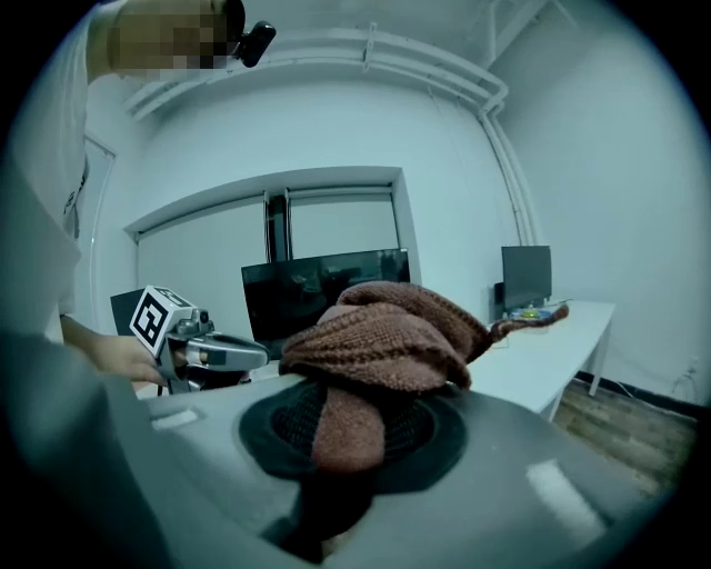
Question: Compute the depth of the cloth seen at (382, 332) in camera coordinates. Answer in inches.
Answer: approximately 3 in

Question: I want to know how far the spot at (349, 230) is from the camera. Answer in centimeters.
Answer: approximately 106 cm

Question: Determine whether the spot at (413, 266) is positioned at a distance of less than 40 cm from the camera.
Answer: nope

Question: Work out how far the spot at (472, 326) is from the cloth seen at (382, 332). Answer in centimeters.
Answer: approximately 6 cm

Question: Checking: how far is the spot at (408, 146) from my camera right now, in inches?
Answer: approximately 37 in

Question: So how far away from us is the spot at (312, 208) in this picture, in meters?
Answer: approximately 1.03 m

